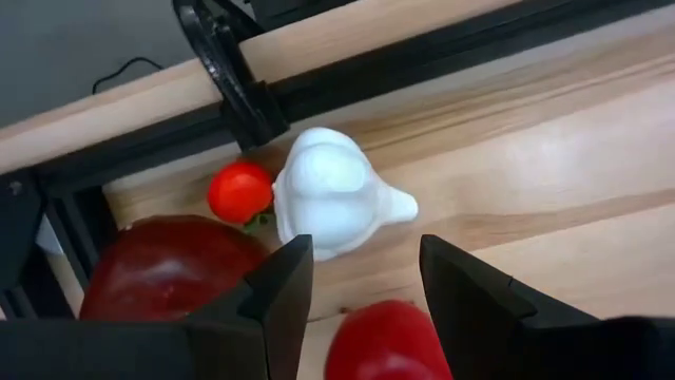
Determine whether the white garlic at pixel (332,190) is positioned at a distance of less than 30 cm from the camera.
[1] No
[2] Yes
2
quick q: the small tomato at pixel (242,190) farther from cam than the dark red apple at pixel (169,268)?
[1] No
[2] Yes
2
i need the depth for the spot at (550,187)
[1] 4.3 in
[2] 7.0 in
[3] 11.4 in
2
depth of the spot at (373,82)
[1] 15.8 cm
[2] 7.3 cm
1
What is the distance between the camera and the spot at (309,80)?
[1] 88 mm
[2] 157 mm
2
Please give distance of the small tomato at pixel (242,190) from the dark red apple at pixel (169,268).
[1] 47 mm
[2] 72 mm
1
